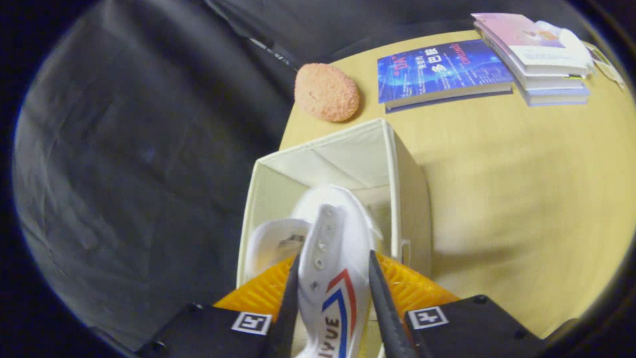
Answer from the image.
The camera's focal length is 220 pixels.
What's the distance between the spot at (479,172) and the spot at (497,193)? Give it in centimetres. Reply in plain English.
Close to 4.7 cm.
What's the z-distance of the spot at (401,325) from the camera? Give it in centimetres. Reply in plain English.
6.0 cm, roughly.
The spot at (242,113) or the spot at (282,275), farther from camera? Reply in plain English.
The spot at (242,113).
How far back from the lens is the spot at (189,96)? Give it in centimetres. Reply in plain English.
52.0 cm from the camera.
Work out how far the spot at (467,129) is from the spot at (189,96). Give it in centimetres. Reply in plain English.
My estimate is 69.6 cm.
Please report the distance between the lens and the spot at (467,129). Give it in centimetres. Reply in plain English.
Somewhere near 28.9 cm.
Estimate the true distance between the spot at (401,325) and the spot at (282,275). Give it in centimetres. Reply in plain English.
My estimate is 7.4 cm.
